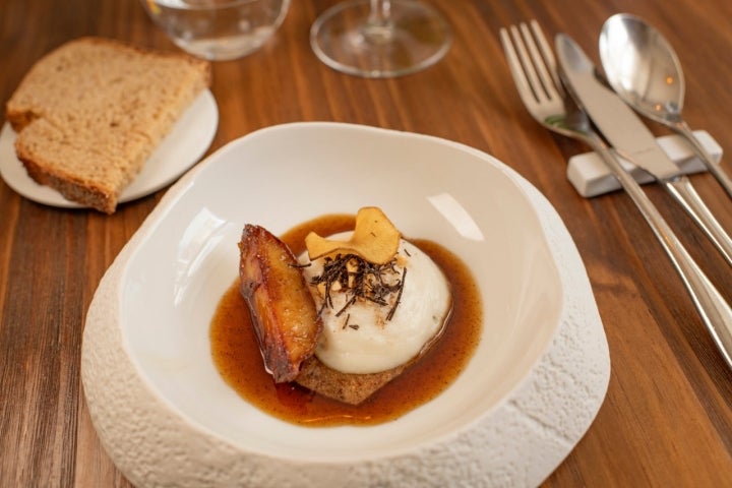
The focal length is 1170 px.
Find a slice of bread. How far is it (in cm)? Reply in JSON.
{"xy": [100, 115], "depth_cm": 69.0}
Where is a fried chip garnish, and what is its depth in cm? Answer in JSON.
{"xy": [362, 239], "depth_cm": 52.9}
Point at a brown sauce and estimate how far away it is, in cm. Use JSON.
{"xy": [383, 401], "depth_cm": 50.7}
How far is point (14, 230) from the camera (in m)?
0.65
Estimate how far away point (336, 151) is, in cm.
60.5
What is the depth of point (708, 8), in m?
0.78
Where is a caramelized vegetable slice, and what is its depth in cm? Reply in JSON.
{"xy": [278, 302], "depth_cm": 52.0}
